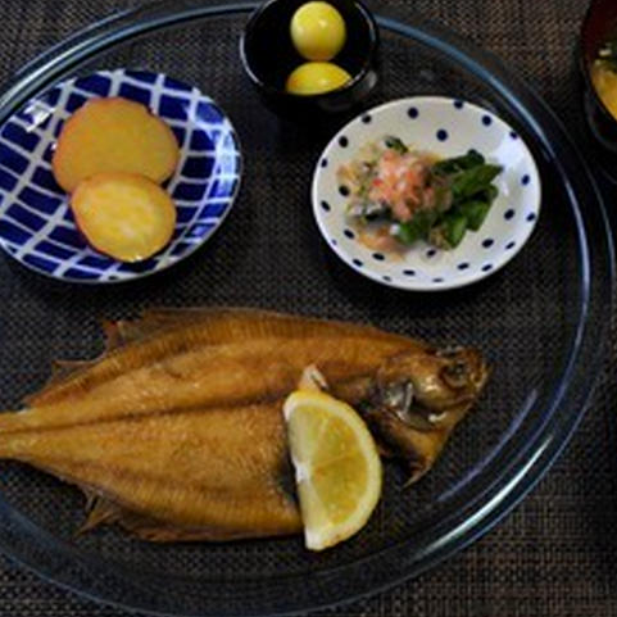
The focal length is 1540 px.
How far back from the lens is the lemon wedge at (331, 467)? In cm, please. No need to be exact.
58

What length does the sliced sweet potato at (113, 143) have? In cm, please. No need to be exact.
5

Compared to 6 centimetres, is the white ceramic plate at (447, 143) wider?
yes

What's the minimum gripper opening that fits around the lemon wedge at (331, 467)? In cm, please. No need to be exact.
3

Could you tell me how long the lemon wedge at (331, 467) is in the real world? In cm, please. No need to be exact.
6

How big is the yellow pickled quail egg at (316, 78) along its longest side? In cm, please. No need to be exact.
3

